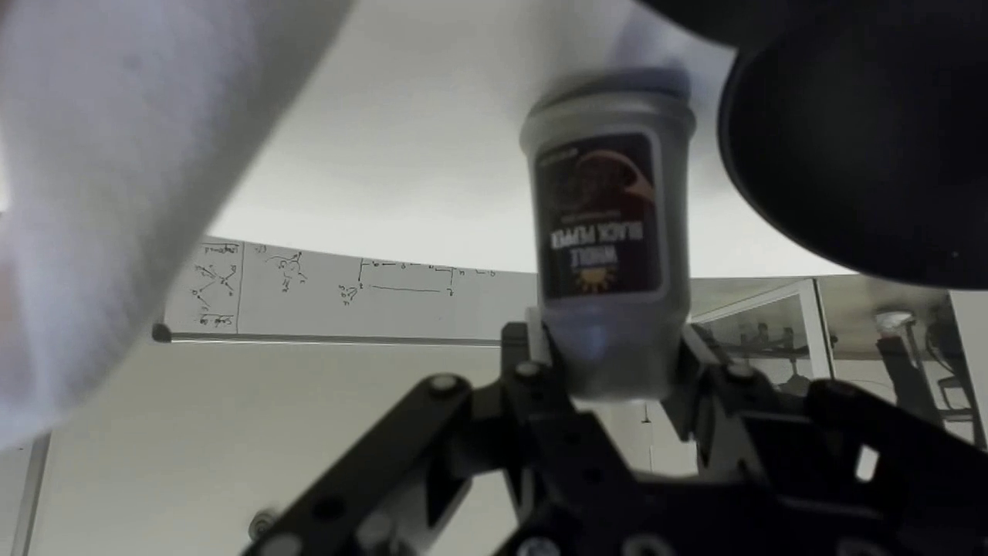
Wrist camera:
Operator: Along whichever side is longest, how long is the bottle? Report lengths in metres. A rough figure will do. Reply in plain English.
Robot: My estimate is 0.08 meters.
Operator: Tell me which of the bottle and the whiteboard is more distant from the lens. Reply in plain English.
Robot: The farther one is the whiteboard.
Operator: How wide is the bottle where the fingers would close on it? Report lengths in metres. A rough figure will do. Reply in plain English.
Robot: roughly 0.04 meters
